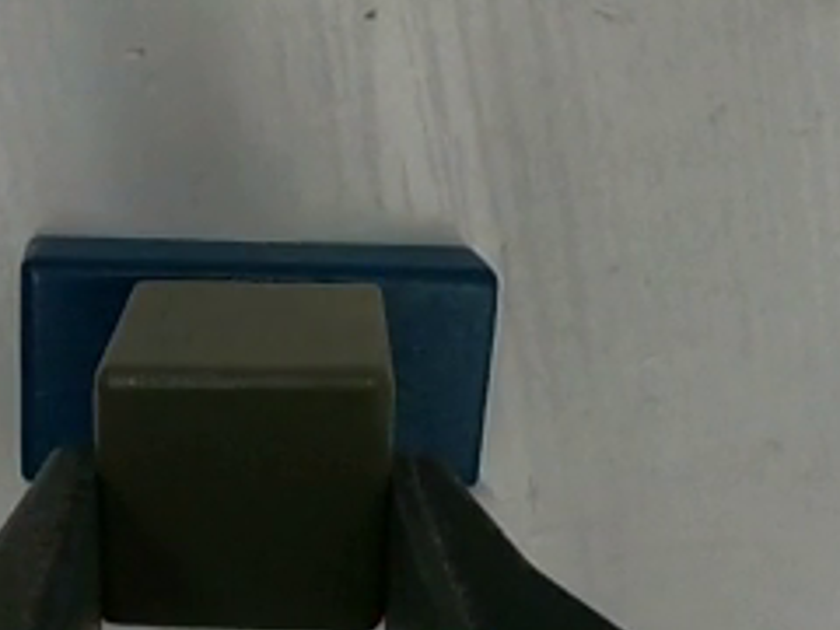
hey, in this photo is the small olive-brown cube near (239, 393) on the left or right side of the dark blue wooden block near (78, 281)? Right.
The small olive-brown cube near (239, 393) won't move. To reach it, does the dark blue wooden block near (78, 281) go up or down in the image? Down.
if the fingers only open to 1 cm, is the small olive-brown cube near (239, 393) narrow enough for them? Nope.
